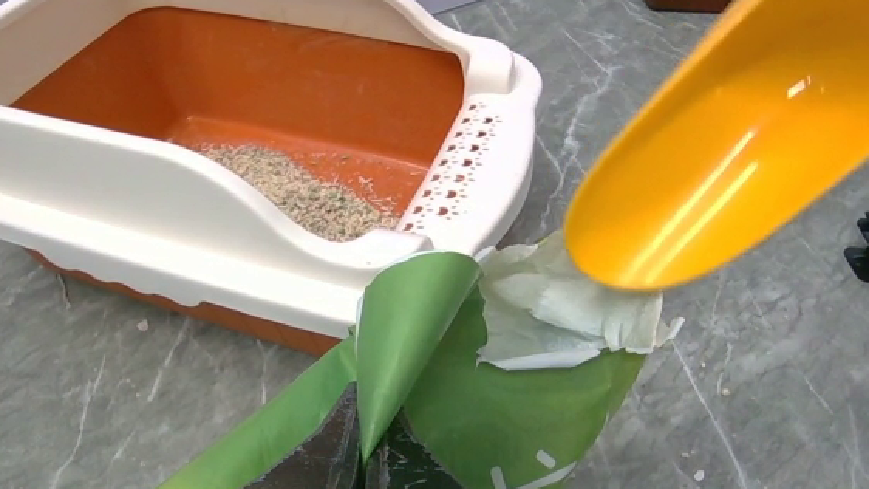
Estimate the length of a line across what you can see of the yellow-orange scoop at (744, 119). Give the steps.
Real size ≈ 5.6 cm
Endpoints: (693, 53), (808, 203)
Size in pixels = √((808 - 693)² + (203 - 53)²) = 189 px
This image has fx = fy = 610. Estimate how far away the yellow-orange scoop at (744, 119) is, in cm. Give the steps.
Distance from the camera = focal length × real size / size in pixels = 610 × 5.6 / 189 = 18.1 cm
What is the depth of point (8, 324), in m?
0.460
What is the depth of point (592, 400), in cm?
18.1
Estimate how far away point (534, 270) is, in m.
0.208
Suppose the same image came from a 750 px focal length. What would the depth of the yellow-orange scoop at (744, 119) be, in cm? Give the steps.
Distance from the camera = focal length × real size / size in pixels = 750 × 5.6 / 189 = 22.2 cm
